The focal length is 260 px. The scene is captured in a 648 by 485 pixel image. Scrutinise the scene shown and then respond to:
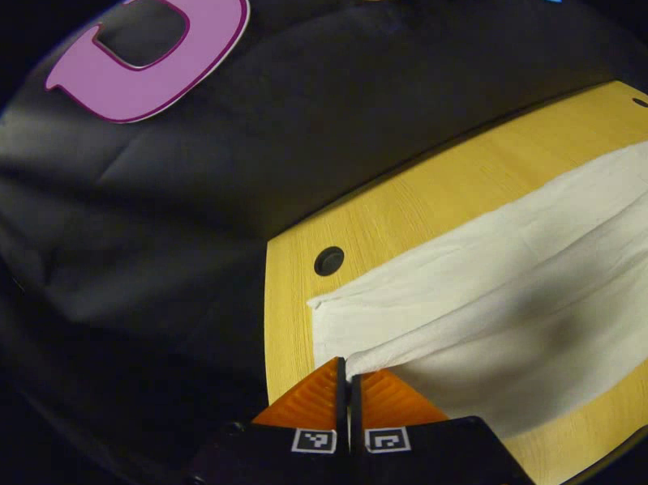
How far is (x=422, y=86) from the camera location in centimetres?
25.3

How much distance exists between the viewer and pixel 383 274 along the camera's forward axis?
264 millimetres

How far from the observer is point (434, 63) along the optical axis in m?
0.21

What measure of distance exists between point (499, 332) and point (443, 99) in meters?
0.32

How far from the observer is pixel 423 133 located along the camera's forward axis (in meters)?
0.32

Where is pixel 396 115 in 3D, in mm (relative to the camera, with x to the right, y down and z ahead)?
(94, -196, 301)

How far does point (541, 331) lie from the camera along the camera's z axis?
130 mm

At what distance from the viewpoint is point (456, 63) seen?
20.3 centimetres

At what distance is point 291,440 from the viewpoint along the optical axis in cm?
6.2

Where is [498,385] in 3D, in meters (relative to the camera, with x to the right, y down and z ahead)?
(0.124, 0.119, 0.129)

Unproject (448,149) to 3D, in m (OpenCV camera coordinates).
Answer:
(0.183, -0.161, 0.334)

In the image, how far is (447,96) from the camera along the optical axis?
261mm

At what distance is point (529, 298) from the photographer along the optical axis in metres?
0.14

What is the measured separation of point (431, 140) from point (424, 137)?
0.01 meters

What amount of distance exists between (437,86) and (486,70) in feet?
0.24
